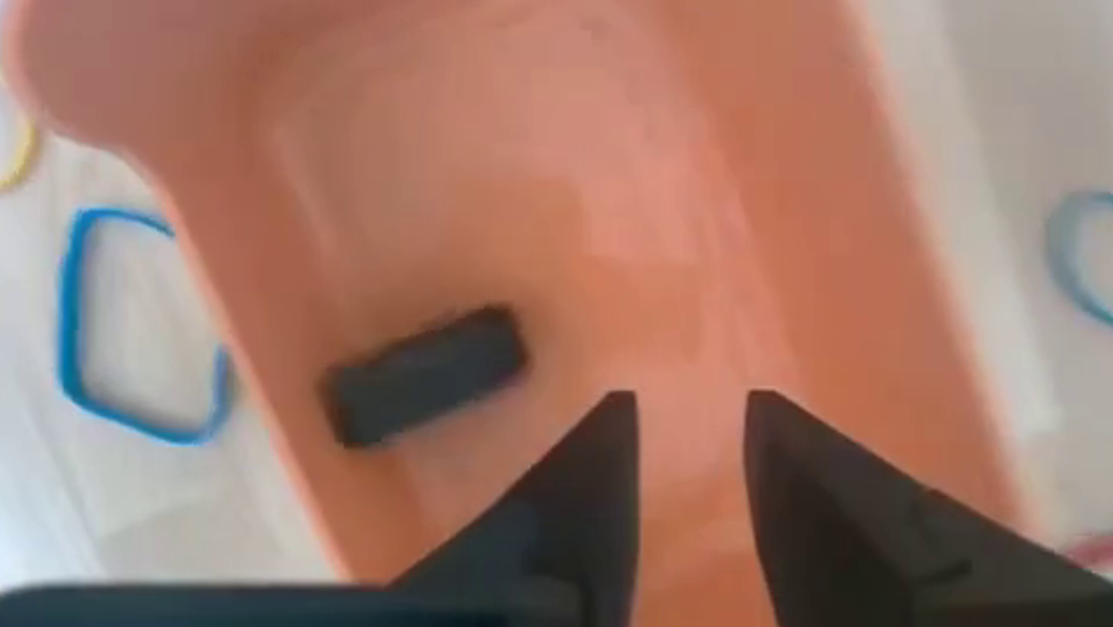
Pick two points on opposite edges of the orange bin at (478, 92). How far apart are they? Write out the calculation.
Physical size ≈ 14.5 cm
Edge pixels: (256, 399), (848, 10)
Size in the image = √((848 − 256)² + (399 − 10)²) = 708 px
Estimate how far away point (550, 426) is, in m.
0.220
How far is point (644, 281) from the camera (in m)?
0.218
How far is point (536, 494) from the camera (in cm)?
7.2
